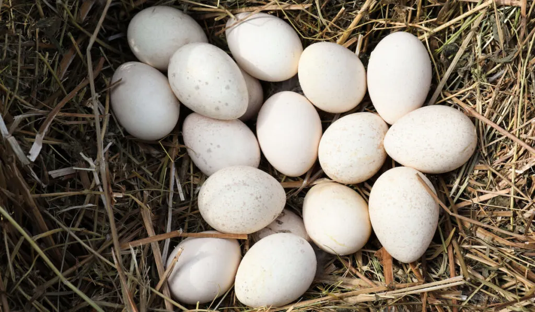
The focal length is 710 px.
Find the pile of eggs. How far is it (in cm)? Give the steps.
Location: (288, 146)
Edges: (114, 87), (438, 207)
Size in the image = √((438 − 114)² + (207 − 87)²) = 346 px
Actual size ≈ 23.9 cm
Depth = focal length × actual size / size in the image = 710 × 23.9 / 346 = 49.0 cm
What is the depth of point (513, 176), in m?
0.467
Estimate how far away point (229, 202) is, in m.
0.473
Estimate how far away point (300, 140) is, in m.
0.500
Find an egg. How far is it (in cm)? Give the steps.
Location: (403, 213)
Edges: (397, 167), (409, 262)
Size in the image = √((409 − 397)² + (262 − 167)²) = 96 px
Actual size ≈ 6.3 cm
Depth = focal length × actual size / size in the image = 710 × 6.3 / 96 = 46.6 cm
